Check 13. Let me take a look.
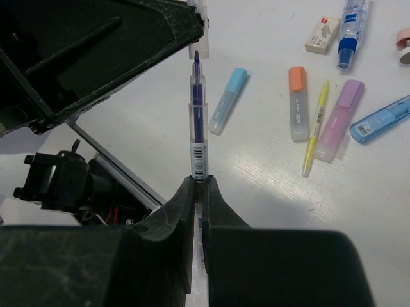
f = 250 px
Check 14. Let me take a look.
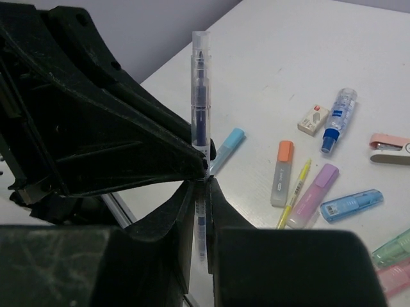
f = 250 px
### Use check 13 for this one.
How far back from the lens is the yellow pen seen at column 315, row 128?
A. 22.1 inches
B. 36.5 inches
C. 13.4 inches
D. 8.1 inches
C. 13.4 inches

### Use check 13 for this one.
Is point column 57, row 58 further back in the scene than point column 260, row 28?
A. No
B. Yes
A. No

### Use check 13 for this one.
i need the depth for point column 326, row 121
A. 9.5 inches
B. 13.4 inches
B. 13.4 inches

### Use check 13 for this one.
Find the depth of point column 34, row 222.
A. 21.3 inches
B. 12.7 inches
A. 21.3 inches

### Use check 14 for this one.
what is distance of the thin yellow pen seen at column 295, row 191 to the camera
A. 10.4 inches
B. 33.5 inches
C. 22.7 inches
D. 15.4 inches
D. 15.4 inches

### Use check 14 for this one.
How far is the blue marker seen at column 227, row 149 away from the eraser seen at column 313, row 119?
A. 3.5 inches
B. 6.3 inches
B. 6.3 inches

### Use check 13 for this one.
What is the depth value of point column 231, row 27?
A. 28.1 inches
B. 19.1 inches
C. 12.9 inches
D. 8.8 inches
B. 19.1 inches

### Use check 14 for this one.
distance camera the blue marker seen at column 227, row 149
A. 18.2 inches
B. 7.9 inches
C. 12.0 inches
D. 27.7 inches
A. 18.2 inches

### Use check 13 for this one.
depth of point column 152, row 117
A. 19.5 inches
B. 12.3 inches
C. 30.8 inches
A. 19.5 inches

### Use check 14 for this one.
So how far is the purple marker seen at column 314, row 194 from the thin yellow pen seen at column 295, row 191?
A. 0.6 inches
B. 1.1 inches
B. 1.1 inches

